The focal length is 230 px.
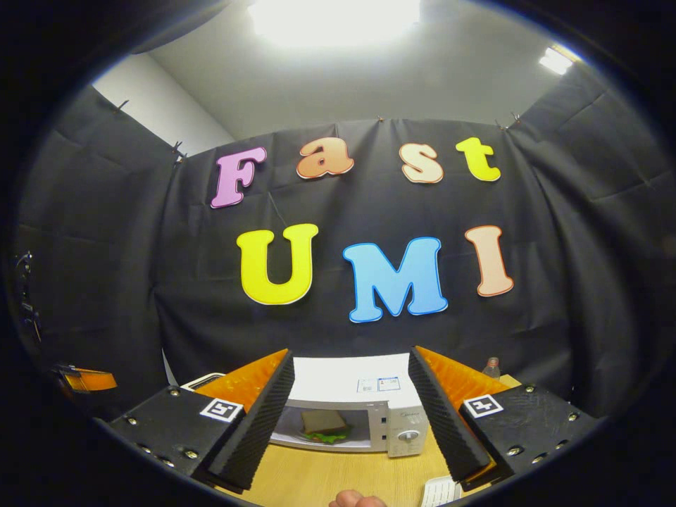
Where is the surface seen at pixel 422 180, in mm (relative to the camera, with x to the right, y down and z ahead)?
(334, -331, 806)

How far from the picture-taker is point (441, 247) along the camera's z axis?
0.76 m

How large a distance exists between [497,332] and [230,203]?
4.034 feet

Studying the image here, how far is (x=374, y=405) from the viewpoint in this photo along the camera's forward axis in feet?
1.09

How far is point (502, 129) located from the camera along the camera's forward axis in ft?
2.54

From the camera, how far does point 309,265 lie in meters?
0.77

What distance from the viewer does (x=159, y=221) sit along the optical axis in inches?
31.52

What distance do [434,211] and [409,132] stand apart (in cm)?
46.0

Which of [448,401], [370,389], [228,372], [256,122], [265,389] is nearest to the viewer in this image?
[448,401]

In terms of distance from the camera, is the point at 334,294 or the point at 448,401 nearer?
the point at 448,401

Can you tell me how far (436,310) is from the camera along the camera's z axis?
72.4 cm

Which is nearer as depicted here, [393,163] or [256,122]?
[393,163]

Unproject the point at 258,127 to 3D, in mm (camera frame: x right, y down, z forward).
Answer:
(-846, -1483, 1887)

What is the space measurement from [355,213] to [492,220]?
563 mm

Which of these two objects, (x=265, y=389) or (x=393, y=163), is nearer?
(x=265, y=389)

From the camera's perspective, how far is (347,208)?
815mm

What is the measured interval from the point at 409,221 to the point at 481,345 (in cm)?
61.1

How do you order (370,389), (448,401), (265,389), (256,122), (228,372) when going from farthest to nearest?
(256,122) → (228,372) → (370,389) → (265,389) → (448,401)

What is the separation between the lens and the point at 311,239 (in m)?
0.80

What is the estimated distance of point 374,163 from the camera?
835 millimetres

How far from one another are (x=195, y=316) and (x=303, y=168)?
2.697 ft

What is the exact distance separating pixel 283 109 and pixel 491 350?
8.230ft

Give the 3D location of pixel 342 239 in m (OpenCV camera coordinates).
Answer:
(0.016, -0.055, 0.799)
